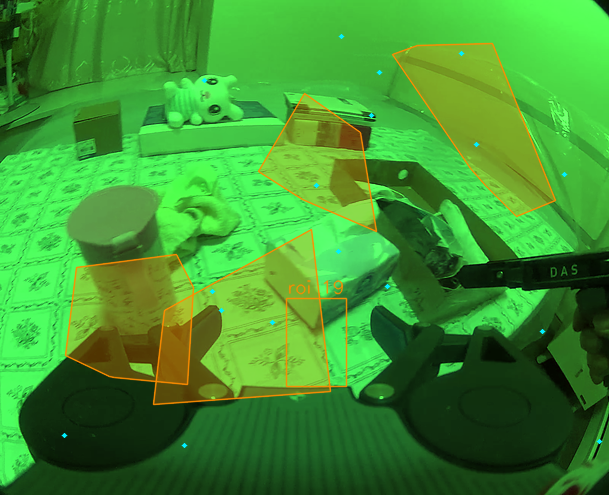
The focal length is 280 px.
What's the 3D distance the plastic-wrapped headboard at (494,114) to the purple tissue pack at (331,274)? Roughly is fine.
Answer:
I get 142 cm.
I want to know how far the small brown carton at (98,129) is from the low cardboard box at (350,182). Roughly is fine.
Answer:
I'd say 59 cm.
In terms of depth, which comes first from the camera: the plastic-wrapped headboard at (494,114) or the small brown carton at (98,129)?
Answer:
Closer: the small brown carton
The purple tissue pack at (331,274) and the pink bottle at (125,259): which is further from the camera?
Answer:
That would be the purple tissue pack.
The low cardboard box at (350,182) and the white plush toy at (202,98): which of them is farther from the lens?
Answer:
The white plush toy is the more distant one.
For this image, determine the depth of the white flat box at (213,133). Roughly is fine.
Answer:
Roughly 60 cm from the viewpoint.
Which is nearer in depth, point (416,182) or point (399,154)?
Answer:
Closer: point (416,182)
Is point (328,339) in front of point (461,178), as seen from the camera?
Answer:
Yes.
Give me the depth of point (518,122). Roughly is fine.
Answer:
The camera is 96 cm from point (518,122).
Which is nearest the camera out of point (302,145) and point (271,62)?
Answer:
point (302,145)
